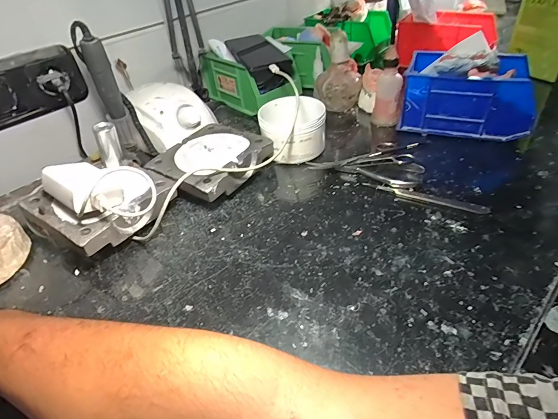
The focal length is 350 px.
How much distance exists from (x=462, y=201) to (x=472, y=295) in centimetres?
12.6

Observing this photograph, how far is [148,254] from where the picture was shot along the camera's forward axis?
385 millimetres

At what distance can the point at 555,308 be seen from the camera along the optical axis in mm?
287

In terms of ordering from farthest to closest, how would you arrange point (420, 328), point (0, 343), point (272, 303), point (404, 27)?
1. point (404, 27)
2. point (272, 303)
3. point (420, 328)
4. point (0, 343)

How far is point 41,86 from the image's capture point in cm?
49.5

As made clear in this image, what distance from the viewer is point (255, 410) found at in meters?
0.182

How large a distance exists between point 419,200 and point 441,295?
0.129 m

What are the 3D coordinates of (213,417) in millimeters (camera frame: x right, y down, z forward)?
(-34, 108, 182)

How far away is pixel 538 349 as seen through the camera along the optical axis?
0.266 metres

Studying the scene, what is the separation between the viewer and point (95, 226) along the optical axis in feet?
1.171

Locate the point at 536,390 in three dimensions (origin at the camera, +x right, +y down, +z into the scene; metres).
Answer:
(0.135, 0.095, 0.184)

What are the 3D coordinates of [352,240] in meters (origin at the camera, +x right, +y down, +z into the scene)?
(0.078, 0.033, 0.371)

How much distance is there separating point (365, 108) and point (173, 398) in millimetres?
522

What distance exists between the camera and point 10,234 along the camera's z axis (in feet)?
1.218

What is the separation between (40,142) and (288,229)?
0.413 meters

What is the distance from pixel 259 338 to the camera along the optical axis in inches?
11.61

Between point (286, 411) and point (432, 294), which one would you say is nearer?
point (286, 411)

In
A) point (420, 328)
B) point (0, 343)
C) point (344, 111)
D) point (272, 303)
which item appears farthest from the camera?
point (344, 111)

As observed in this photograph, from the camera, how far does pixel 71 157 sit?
1.838 ft

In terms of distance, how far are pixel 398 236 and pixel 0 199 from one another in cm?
53.5

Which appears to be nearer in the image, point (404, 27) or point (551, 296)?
point (551, 296)

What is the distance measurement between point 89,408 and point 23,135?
1.521ft

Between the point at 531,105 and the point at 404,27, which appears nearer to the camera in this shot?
the point at 531,105
